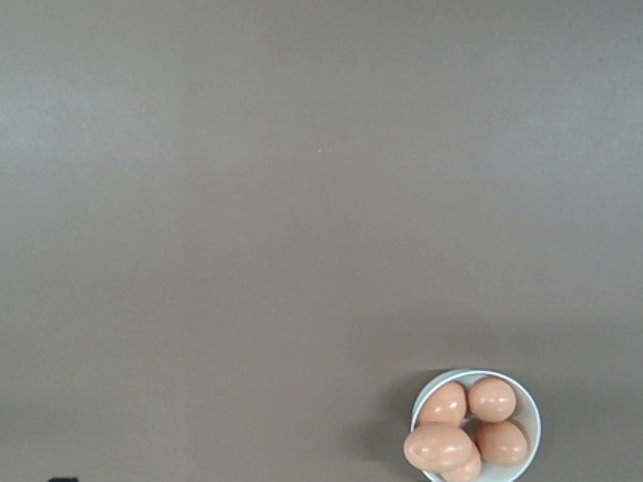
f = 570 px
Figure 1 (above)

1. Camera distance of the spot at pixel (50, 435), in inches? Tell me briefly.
It's roughly 21.1 inches from the lens.
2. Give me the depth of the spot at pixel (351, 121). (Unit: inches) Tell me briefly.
It's 20.9 inches away.
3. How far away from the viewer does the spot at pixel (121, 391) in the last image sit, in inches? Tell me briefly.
The camera is 21.1 inches from the spot at pixel (121, 391) in the last image.
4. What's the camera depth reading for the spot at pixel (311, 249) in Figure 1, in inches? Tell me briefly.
It's roughly 21.2 inches from the lens.
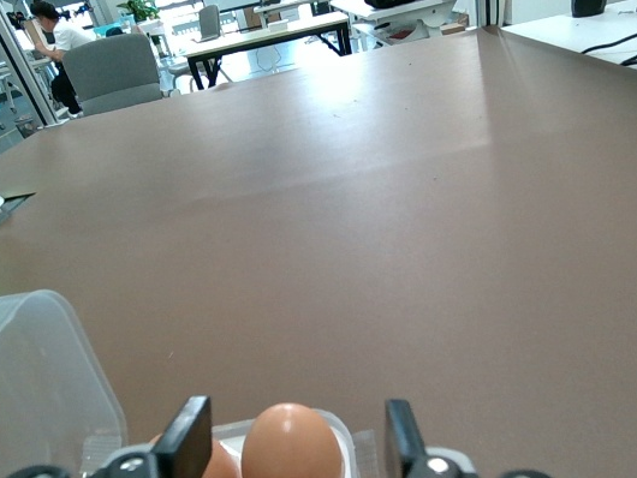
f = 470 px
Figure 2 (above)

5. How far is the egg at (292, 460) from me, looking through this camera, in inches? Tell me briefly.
About 6.7 inches.
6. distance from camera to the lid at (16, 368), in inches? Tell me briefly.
The camera is 6.2 inches from the lid at (16, 368).
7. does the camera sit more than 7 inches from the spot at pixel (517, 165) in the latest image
yes
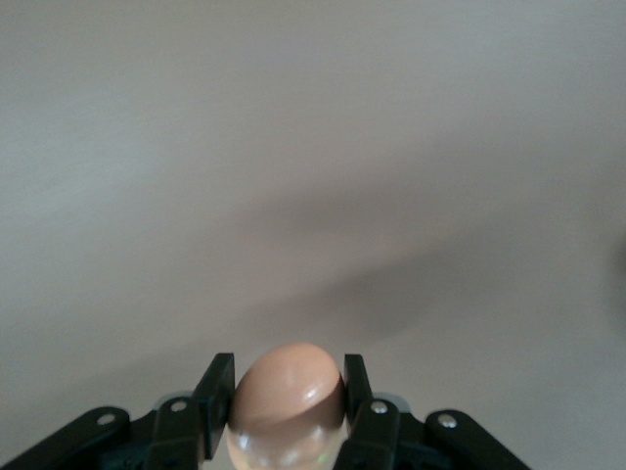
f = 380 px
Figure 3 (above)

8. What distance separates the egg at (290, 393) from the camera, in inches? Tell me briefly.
5.4 inches, roughly.
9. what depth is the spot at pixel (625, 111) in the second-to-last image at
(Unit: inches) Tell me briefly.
The camera is 20.8 inches from the spot at pixel (625, 111) in the second-to-last image.
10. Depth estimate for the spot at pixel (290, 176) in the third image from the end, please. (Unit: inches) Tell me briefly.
The depth is 20.9 inches.
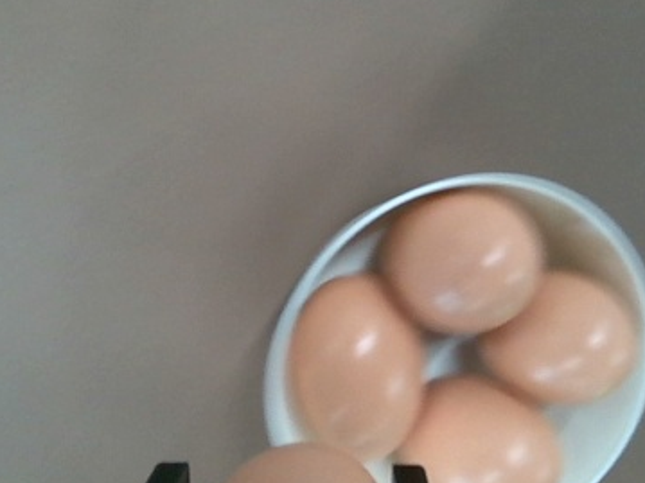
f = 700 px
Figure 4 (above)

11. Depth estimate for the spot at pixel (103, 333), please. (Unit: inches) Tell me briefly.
It's about 9.0 inches away.
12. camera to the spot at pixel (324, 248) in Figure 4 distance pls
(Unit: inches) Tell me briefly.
9.2 inches from the camera.
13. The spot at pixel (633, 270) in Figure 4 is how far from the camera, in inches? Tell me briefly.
It's roughly 8.2 inches from the lens.
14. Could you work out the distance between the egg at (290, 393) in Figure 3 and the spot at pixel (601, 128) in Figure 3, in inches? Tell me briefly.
They're about 11.9 inches apart.
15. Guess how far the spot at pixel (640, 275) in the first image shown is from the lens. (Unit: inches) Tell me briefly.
It's roughly 22.0 inches from the lens.
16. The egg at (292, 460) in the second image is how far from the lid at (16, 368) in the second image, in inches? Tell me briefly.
Best guess: 4.0 inches.
